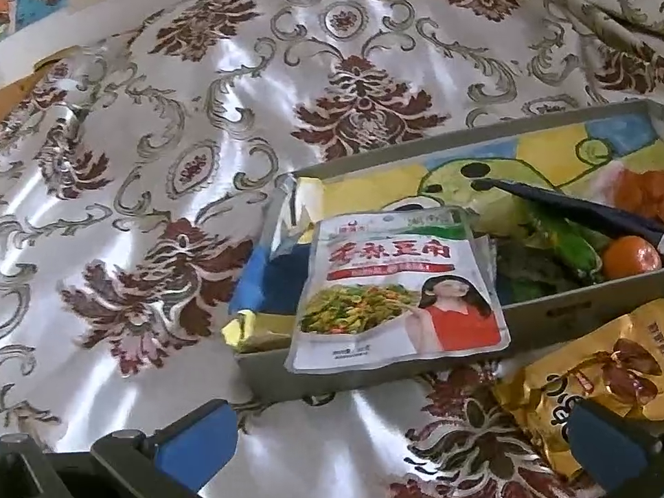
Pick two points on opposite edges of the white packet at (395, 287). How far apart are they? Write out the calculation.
Actual span ≈ 9.2 cm
Opposite edges: (302, 297), (485, 279)
Span in the image = √((485 − 302)² + (297 − 279)²) = 184 px
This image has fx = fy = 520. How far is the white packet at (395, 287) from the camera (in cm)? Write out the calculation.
Distance from the camera = focal length × actual span ÷ span in the image = 520 × 9.2 ÷ 184 = 26.0 cm
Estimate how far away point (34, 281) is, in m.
0.294
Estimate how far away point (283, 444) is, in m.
0.223
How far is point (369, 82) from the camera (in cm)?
55.0
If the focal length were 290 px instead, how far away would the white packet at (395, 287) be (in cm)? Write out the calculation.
Distance from the camera = focal length × actual span ÷ span in the image = 290 × 9.2 ÷ 184 = 14.5 cm
